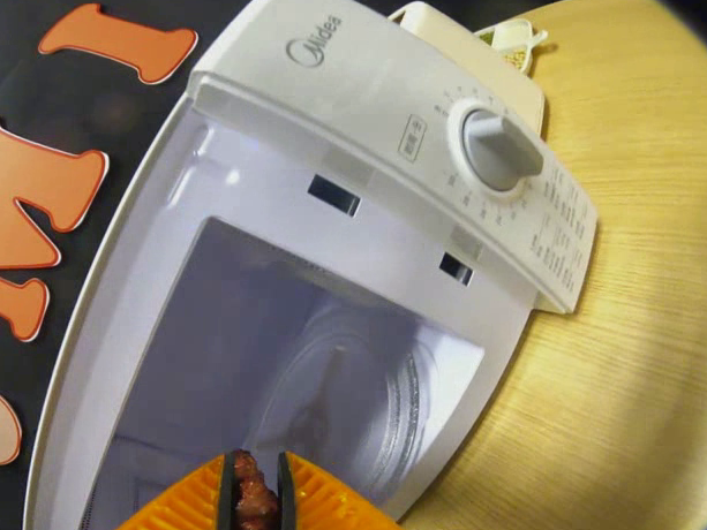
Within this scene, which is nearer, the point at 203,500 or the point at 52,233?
the point at 203,500

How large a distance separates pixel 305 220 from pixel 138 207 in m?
0.06

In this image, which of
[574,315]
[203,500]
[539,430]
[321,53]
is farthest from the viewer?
[574,315]

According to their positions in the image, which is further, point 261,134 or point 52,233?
point 52,233

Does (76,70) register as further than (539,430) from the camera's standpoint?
Yes

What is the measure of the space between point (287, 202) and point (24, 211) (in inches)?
21.67

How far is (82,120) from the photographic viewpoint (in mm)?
442

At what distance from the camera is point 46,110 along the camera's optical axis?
40.8cm

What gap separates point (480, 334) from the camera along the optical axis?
20.4 cm

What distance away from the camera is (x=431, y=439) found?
207 millimetres

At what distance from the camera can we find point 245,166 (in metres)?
0.13

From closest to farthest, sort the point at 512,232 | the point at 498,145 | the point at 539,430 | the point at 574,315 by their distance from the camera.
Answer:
the point at 498,145, the point at 512,232, the point at 539,430, the point at 574,315

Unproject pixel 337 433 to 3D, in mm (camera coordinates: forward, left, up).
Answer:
(269, 6, -150)

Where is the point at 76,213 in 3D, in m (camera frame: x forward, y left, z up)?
(0.460, 0.411, 0.105)

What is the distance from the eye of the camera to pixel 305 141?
0.12 m

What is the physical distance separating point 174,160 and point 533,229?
0.528 ft

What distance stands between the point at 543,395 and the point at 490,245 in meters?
0.12

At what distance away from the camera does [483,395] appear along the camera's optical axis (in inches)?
8.57

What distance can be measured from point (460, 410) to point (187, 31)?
28.34 inches

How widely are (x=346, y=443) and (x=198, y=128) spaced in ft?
0.84

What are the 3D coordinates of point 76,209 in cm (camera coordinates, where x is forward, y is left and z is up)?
(46.0, 41.1, 11.3)

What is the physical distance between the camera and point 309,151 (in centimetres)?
12.9

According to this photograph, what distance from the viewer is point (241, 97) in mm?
106
